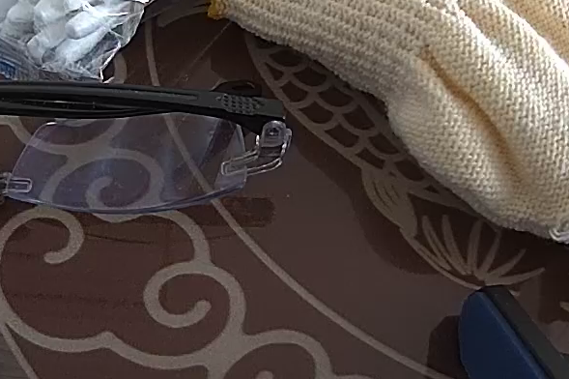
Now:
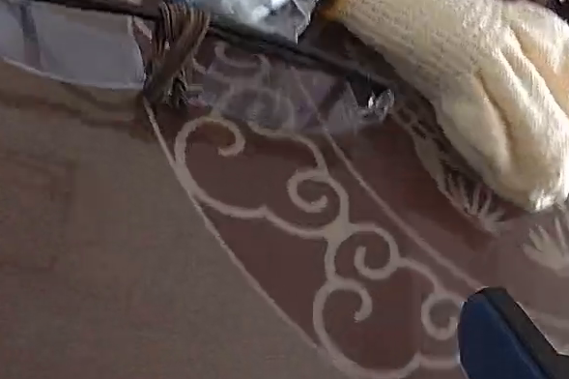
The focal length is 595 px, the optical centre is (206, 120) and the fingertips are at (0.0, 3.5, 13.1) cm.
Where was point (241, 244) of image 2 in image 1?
out of view
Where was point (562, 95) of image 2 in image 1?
out of view
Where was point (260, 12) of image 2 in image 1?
[70, 46]
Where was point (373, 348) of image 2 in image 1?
out of view
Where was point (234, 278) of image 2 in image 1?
out of view
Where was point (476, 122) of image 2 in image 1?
[431, 131]
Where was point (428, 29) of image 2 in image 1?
out of view
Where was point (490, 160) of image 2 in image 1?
[466, 185]
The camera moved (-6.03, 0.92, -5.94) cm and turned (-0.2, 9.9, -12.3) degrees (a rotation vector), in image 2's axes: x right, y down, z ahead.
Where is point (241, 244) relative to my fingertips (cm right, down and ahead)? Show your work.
Same point in image 1: out of view, so can't triangulate
Depth: about 15.2 cm
Right of the camera = (x - centre x) * depth / focal length = (241 - 206) * 15.2 / 595 = 0.9 cm
Down from the camera = (y - centre y) * depth / focal length = (244 - 120) * 15.2 / 595 = 3.2 cm
Offset = (right, down, depth) - fingertips = (0.9, 3.2, 15.2) - (0.0, 3.5, 13.1) = (0.9, -0.3, 2.1) cm
Between the fingers? no
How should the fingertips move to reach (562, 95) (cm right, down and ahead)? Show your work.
Same point in image 1: out of view, so can't triangulate
Depth: about 17.5 cm
Right of the camera: about 12.0 cm
Down from the camera: about -0.9 cm
Offset = (right, down, depth) - fingertips = (12.0, -0.9, 17.5) - (0.0, 3.5, 13.1) = (12.0, -4.4, 4.4) cm
Between the fingers? no
